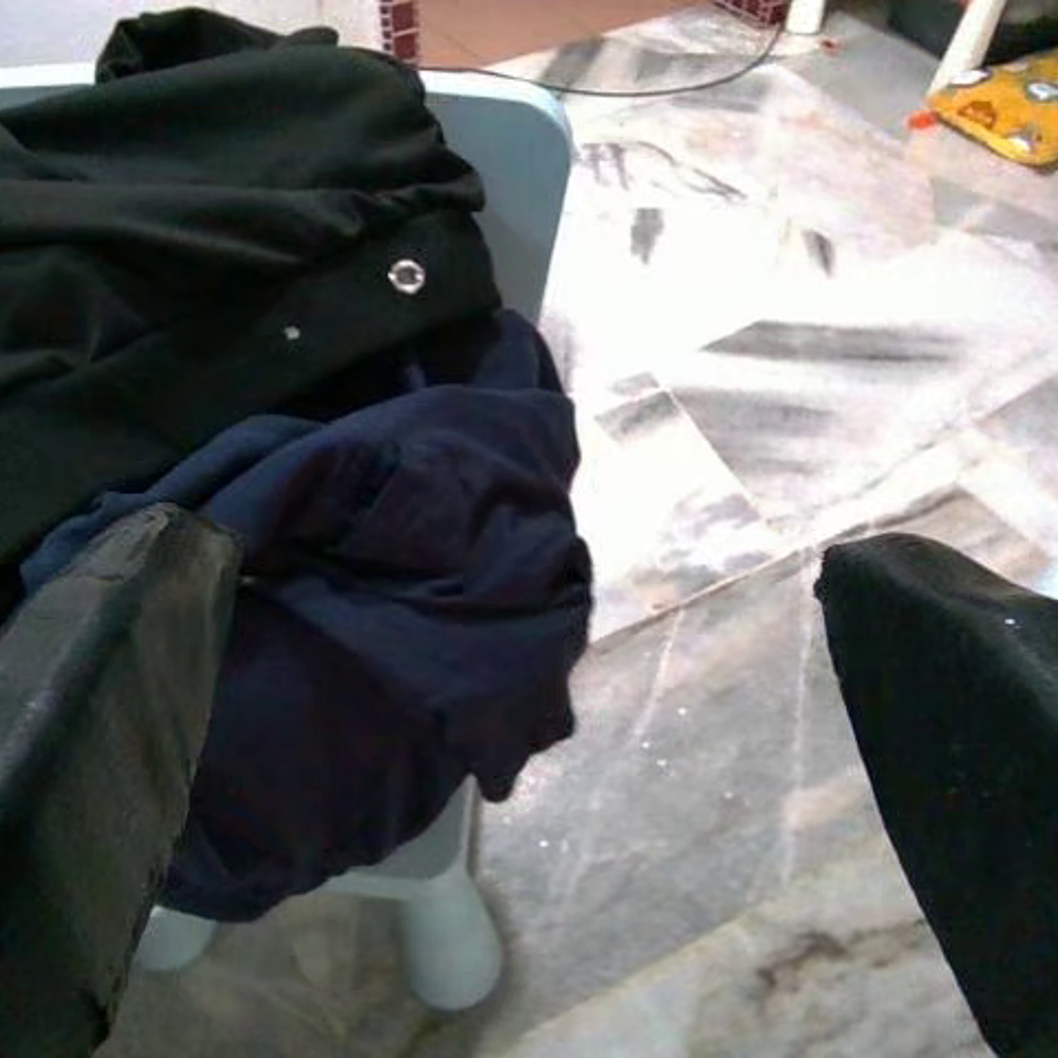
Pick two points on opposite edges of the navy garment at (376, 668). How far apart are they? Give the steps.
True span ≈ 17.0 cm
Edge pixels: (262, 417), (440, 808)
Apparent span = sqrt((440 - 262)^2 + (808 - 417)^2) = 430 px
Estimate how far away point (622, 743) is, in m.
0.893
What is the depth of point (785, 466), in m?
1.096
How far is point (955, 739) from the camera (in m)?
0.074
